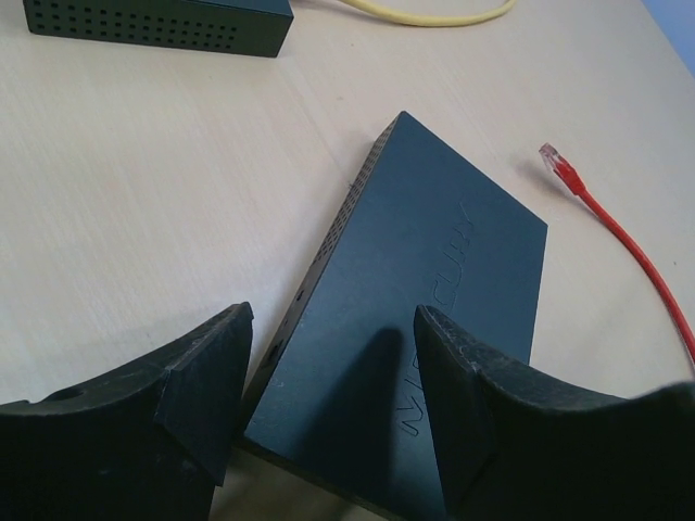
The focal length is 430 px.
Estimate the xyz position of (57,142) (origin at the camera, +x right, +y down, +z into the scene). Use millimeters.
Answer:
(-101, -43, 144)

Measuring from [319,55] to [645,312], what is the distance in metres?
0.27

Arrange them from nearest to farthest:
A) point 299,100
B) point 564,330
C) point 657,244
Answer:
1. point 299,100
2. point 564,330
3. point 657,244

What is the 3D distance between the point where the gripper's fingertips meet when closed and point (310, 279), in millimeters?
17

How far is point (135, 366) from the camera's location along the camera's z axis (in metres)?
0.09

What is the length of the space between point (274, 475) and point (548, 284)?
0.19m

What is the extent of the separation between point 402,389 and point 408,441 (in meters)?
0.02

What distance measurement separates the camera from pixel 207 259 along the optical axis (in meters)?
0.16

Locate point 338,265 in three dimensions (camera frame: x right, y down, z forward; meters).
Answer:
(-0.004, 0.000, 0.152)

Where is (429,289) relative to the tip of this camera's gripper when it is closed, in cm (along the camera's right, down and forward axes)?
(3.7, -0.7, 1.9)

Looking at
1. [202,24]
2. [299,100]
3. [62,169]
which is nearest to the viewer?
[62,169]

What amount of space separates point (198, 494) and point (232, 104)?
0.15 m

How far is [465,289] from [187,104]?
0.14 meters

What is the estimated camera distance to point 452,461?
0.342ft

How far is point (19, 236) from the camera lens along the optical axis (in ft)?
0.42

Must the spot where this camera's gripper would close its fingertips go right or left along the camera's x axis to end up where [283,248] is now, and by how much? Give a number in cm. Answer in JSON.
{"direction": "left", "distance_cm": 2.1}

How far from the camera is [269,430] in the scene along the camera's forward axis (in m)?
0.12

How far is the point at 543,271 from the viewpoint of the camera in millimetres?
248

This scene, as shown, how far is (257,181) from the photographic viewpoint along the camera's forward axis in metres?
0.18

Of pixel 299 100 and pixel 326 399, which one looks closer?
pixel 326 399

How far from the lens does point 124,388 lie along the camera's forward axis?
7.8 cm

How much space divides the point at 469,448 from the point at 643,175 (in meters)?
0.38

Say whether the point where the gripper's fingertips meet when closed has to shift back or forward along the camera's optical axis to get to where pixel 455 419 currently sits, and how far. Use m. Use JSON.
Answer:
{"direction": "back", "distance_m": 0.048}

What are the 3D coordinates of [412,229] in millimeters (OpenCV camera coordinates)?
(25, -15, 175)

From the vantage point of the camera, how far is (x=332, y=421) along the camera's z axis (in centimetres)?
13.1

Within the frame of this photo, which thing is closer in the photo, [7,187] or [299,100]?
[7,187]

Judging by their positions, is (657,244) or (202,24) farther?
(657,244)
